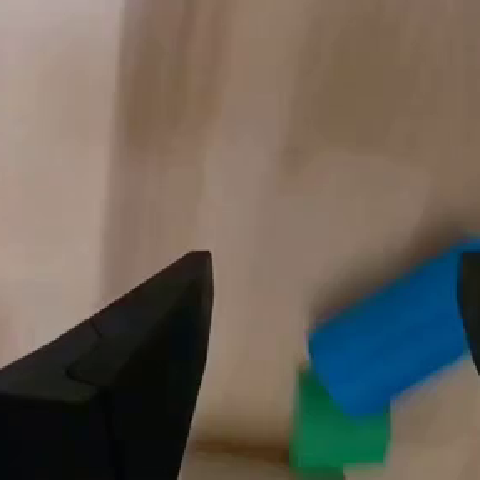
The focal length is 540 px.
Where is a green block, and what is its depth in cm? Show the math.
Position in the image: (337, 440)
Edges: (295, 420), (388, 430)
Size in the image = sqrt((388 - 295)**2 + (430 - 420)**2) = 94 px
True size ~ 3.2 cm
Distance from the camera = focal length * true size / size in the image = 540 * 3.2 / 94 = 18.4 cm
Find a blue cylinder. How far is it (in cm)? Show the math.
Position in the image: (393, 338)
Edges: (388, 285), (438, 370)
Size in the image = sqrt((438 - 388)**2 + (370 - 285)**2) = 99 px
True size ~ 2.9 cm
Distance from the camera = focal length * true size / size in the image = 540 * 2.9 / 99 = 15.8 cm
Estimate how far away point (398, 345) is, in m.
0.158
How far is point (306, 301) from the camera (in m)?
0.176
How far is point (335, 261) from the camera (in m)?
0.171
